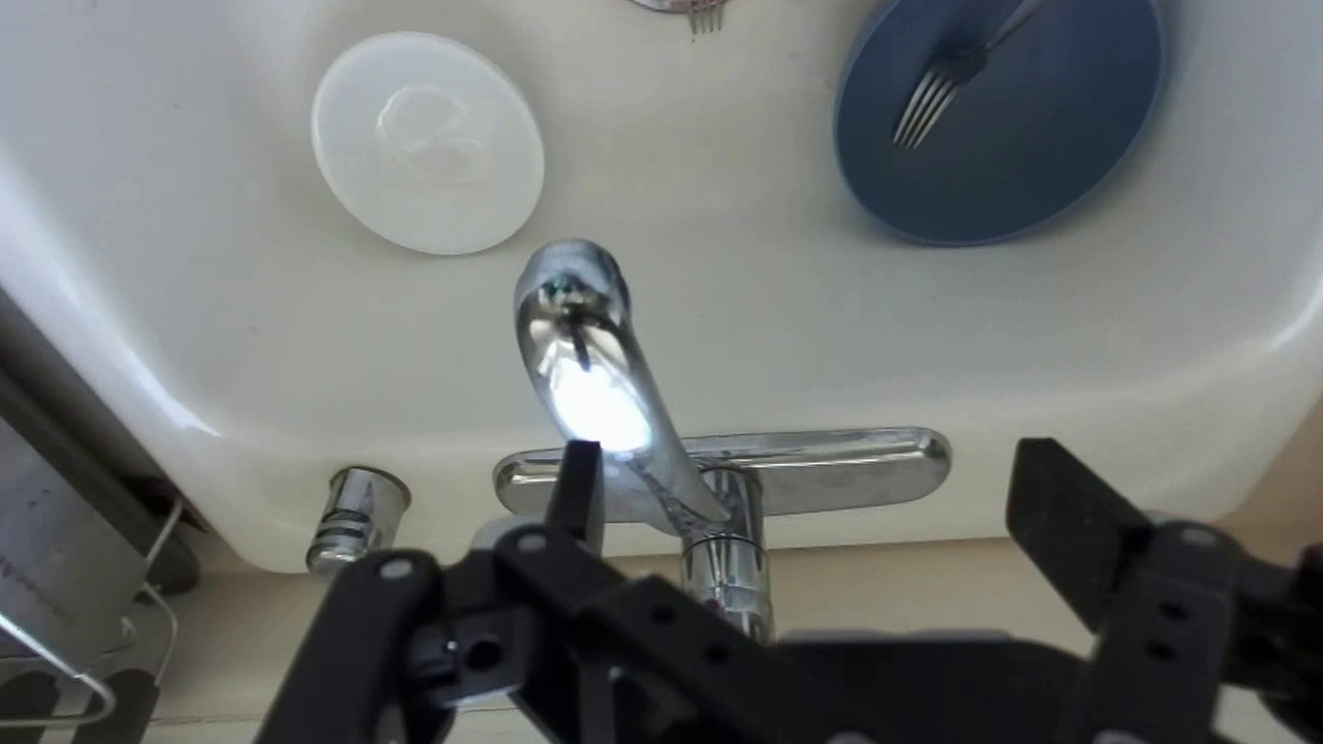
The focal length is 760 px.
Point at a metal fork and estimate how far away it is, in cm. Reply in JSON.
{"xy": [935, 99], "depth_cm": 43.2}
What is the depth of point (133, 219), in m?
0.37
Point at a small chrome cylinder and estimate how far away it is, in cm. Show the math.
Pixel: (359, 518)
Endpoints: (322, 514), (394, 538)
Span in the image = sqrt((394 - 322)^2 + (538 - 514)^2) = 76 px
Actual span: about 4.0 cm
Depth = focal length * actual span / span in the image = 760 * 4.0 / 76 = 40.0 cm
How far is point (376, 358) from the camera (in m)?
0.45
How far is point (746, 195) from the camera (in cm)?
50.3
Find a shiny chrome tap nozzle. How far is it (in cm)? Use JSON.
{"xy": [594, 352], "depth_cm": 17.0}
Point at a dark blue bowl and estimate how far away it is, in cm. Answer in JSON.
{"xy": [991, 177], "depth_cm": 45.4}
